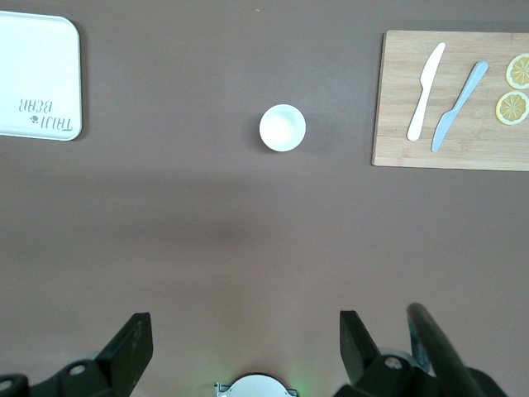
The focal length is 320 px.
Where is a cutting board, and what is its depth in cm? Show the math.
Position in the image: (478, 142)
Opposite edges: (450, 167), (454, 31)
Size in the image = sqrt((454 - 450)^2 + (167 - 31)^2) = 136 px
True size: about 23.9 cm
Depth = focal length * true size / size in the image = 320 * 23.9 / 136 = 56.2 cm
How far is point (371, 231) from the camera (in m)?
0.640
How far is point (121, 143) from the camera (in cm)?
62.1
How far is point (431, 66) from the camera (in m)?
0.561
